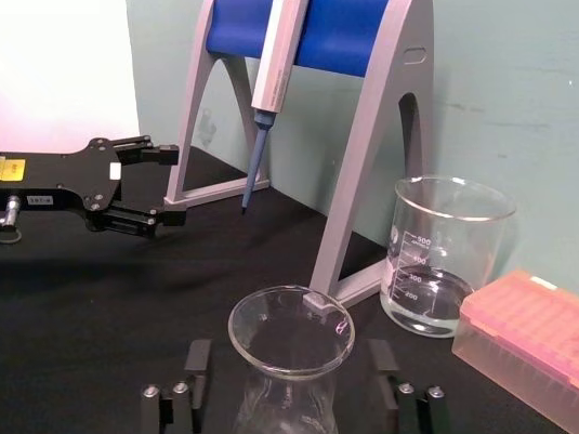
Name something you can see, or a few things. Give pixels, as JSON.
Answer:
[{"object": "erlenmeyer flask", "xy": [289, 350]}]

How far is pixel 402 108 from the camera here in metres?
0.37

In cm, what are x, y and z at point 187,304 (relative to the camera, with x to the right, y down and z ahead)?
(-9.4, 8.1, 38.7)

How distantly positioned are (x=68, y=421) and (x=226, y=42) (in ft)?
1.31

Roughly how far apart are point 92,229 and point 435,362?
0.955ft

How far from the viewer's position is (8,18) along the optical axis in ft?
2.71

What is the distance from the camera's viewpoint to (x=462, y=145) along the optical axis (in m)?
0.41

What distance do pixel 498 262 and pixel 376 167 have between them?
164mm

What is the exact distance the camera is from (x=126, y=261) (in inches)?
17.50

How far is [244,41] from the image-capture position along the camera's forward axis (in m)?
0.45

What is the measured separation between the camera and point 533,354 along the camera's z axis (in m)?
0.30

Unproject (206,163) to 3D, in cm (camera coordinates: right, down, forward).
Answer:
(-14.7, -9.3, 74.6)

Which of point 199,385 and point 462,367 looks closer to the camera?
point 199,385

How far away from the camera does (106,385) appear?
0.30 meters

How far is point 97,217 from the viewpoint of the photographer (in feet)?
1.04

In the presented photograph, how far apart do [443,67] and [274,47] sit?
6.25 inches

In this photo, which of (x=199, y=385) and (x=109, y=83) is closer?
(x=199, y=385)

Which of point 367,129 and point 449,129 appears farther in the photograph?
point 449,129
